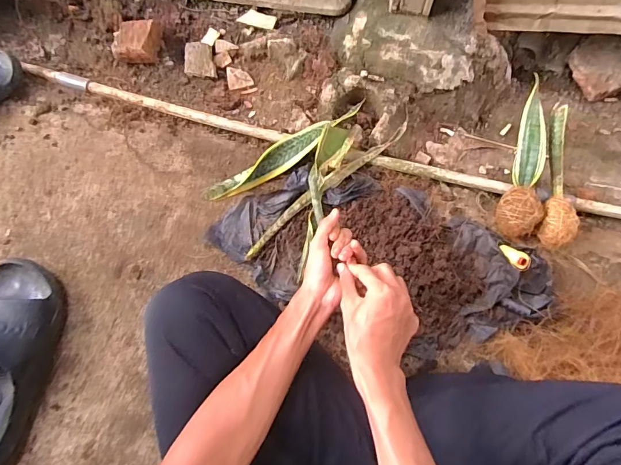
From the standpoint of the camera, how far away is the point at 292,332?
1.587ft

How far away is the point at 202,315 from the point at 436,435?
32.7cm

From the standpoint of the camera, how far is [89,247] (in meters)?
0.731

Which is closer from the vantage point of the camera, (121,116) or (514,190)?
(514,190)

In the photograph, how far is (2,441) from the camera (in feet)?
2.030

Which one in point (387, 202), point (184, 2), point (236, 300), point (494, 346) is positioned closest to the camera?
point (236, 300)

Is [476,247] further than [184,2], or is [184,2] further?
[184,2]

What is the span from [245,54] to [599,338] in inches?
32.22

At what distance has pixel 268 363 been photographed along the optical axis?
460mm

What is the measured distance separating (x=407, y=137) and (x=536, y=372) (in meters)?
0.447

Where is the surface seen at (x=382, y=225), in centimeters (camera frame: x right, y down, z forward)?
(12.8, -1.4, 71.3)

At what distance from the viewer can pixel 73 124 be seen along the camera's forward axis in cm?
80.7

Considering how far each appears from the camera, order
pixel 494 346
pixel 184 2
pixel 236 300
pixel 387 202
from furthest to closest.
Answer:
pixel 184 2, pixel 387 202, pixel 494 346, pixel 236 300

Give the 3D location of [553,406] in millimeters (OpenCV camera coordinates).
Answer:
(268, 191, 459)

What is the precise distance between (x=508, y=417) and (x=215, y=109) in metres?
0.700

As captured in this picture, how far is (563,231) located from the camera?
67.3 centimetres

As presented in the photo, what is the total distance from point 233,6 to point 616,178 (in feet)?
2.806

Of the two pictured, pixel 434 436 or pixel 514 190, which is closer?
pixel 434 436

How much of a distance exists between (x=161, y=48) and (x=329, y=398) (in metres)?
0.761

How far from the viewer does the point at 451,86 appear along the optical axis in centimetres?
73.7

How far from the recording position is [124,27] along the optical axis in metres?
0.818

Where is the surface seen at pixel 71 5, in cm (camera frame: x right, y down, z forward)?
(-53.6, -51.2, 87.0)

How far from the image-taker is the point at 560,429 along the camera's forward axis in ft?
1.467
